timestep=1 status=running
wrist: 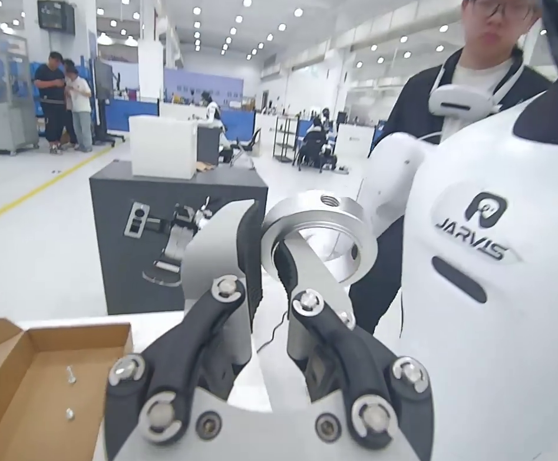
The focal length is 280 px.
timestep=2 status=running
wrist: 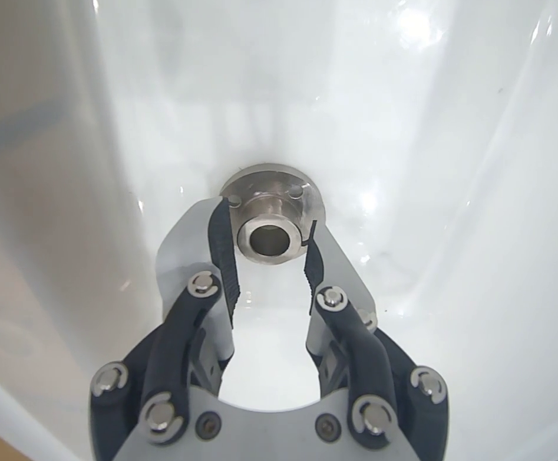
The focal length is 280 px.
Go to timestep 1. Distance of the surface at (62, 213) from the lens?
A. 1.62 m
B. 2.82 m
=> B
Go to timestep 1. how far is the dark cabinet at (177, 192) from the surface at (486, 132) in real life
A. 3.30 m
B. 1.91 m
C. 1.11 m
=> C
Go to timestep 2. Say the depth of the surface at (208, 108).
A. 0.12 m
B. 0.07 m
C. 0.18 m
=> A
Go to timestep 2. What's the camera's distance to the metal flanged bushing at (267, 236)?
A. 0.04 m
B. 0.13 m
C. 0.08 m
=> B
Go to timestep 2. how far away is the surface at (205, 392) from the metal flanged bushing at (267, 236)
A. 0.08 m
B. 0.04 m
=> A
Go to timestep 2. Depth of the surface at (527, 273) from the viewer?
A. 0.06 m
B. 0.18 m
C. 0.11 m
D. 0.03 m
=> B
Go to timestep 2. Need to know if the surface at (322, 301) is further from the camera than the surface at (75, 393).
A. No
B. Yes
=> A
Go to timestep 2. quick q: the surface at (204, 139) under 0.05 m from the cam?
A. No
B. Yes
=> A
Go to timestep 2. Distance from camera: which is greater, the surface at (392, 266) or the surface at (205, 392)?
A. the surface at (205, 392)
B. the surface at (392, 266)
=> B
